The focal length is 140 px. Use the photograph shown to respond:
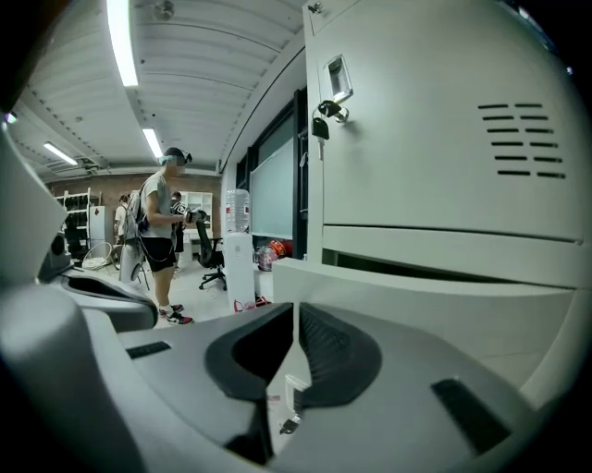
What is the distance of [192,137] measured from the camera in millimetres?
2331

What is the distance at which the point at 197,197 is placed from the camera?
11.522ft

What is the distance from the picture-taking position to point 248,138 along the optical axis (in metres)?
2.43

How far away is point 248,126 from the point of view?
2.06 m

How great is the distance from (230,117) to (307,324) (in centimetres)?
313.5

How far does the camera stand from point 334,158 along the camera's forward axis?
0.16 m

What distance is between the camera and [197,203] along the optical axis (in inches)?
138.80

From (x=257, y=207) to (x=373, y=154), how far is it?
256.4cm

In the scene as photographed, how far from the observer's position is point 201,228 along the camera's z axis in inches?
69.91

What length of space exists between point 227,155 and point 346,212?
4.10 m

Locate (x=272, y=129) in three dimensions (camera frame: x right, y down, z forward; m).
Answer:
(-0.395, -1.806, 2.067)

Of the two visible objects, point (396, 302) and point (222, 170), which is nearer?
point (396, 302)

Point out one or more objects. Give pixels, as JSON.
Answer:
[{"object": "open door", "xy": [416, 286]}]

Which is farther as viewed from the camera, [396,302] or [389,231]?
[389,231]

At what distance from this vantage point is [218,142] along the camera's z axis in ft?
9.01

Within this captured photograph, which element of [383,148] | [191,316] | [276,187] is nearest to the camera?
[383,148]

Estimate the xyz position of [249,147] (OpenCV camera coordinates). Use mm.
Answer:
(-1036, -1960, 2768)

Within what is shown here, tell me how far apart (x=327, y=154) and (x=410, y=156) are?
0.10 m
